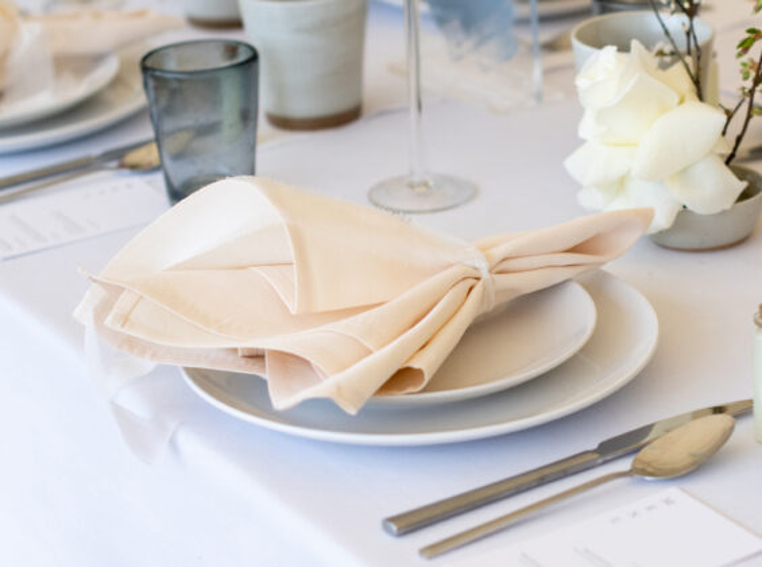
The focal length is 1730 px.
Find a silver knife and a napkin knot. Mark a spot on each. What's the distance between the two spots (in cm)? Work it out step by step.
Silver knife: at (549, 470), depth: about 86.1 cm
Napkin knot: at (484, 277), depth: about 95.0 cm
Difference in the image plane: about 10.0 cm
Depth difference = 95.0 - 86.1 = 8.9 cm
Straight-line distance = sqrt(difference in the image plane^2 + depth difference^2) = sqrt(10.0^2 + 8.9^2) = 13.4 cm
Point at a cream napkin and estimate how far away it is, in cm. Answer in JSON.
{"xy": [323, 286], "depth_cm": 93.1}
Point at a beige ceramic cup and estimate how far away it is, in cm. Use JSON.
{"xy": [646, 37], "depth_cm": 127.4}
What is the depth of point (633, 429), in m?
0.900
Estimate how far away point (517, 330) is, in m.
0.976
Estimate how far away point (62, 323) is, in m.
1.083
